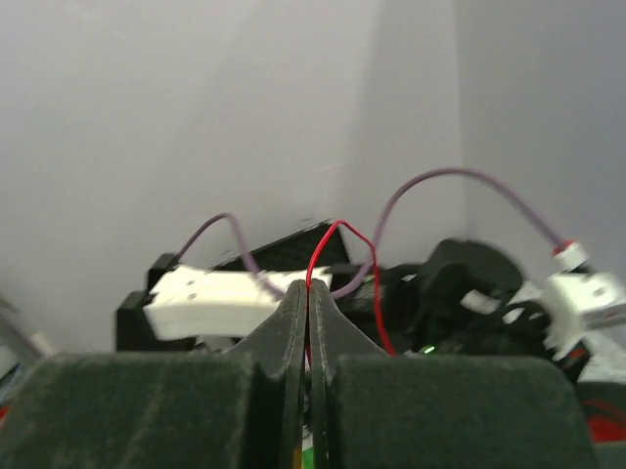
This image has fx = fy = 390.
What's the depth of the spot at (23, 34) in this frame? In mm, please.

~577 millimetres.

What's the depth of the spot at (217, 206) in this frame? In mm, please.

~789 millimetres.

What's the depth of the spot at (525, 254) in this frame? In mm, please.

~841 millimetres.

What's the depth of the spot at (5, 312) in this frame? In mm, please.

~746 millimetres.

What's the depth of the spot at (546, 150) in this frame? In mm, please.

~689 millimetres.

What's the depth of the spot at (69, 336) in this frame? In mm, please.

~814 millimetres.

